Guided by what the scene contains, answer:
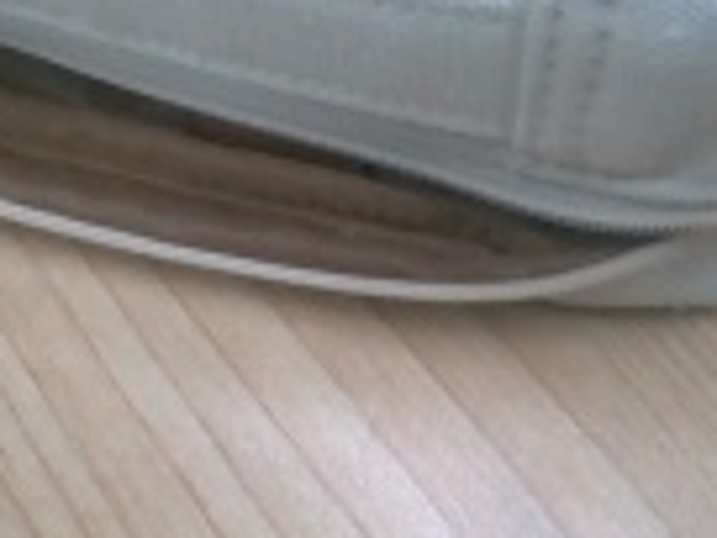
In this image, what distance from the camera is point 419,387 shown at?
5.82 inches

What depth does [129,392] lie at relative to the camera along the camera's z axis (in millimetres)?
148

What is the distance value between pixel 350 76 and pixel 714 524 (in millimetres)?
68

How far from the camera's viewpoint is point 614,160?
13.1cm

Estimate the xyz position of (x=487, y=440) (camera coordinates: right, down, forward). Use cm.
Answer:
(1.6, 2.2, 14.3)

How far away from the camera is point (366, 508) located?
0.14 m

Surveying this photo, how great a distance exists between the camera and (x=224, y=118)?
147mm

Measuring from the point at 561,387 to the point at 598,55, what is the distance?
0.04 metres

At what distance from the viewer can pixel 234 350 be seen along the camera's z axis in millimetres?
152

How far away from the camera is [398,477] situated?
0.462 ft

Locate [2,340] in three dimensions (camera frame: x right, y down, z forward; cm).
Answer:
(-4.9, 1.0, 15.4)

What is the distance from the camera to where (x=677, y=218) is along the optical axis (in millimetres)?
134

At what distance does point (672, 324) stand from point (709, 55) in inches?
1.76

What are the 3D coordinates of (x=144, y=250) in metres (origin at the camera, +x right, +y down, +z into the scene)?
(-0.029, -0.002, 0.156)

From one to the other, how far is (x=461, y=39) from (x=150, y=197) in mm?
53

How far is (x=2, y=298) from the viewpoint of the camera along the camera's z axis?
15.8cm

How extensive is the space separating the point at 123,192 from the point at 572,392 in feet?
0.22
